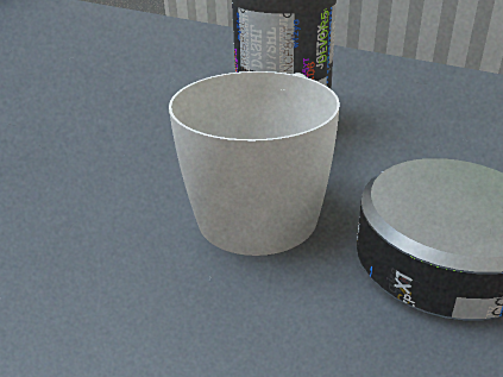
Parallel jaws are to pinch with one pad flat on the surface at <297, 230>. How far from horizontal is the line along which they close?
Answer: Roughly 10°
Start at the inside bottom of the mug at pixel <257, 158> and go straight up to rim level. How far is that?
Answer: Roughly 7 centimeters
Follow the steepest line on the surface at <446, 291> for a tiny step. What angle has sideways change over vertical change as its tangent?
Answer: Roughly 0°
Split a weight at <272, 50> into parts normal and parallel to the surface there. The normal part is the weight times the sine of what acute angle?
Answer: Roughly 0°
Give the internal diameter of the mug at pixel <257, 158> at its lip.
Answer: Roughly 8 centimeters
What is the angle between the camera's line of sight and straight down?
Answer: Roughly 57°
